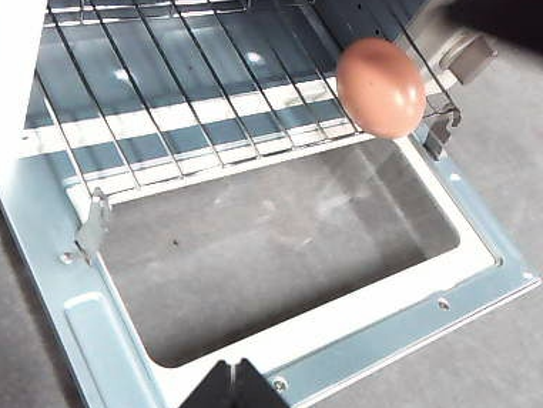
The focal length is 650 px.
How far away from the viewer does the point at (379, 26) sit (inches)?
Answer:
18.1 in
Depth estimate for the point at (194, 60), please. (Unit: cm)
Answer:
44.2 cm
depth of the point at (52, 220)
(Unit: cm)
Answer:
30.6 cm
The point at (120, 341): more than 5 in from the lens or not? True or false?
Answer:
true
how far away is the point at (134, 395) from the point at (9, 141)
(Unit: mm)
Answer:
128 mm
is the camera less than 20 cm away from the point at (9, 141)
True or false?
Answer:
false
